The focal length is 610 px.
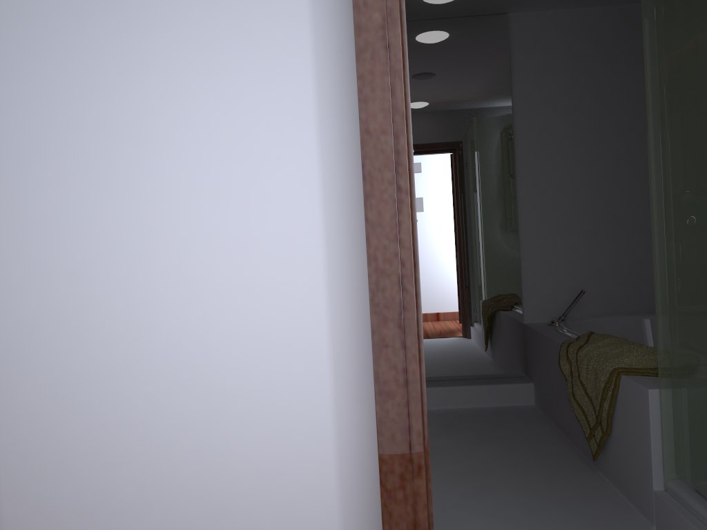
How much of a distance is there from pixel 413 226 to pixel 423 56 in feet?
9.45

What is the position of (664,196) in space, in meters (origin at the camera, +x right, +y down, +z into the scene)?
(0.97, -0.21, 1.90)

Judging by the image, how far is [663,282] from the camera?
6.32ft

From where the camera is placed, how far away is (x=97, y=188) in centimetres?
114

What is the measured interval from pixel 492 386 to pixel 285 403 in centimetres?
264

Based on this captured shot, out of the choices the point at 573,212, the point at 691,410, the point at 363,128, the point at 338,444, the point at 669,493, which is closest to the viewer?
the point at 363,128

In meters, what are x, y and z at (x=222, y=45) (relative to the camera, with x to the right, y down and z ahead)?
(-0.24, -0.40, 1.12)

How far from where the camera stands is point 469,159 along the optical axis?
12.1ft

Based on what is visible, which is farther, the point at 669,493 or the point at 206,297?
the point at 669,493

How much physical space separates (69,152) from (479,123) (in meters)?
2.92

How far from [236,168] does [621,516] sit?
179 centimetres

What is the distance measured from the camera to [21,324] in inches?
45.4

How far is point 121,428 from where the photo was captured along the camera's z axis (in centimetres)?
115

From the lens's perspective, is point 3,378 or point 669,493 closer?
point 3,378

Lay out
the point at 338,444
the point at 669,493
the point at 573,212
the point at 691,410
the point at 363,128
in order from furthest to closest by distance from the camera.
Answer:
1. the point at 573,212
2. the point at 669,493
3. the point at 691,410
4. the point at 338,444
5. the point at 363,128

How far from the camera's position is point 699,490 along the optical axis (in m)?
1.78

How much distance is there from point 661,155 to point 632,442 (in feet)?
3.20

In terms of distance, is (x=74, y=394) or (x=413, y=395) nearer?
(x=413, y=395)

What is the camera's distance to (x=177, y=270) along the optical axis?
114cm

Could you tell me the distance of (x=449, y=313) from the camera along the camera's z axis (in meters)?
3.72

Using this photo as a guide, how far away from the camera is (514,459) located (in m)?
2.67

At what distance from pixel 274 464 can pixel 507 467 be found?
172 centimetres

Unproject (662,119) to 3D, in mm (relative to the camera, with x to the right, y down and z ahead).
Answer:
(953, -448, 1888)
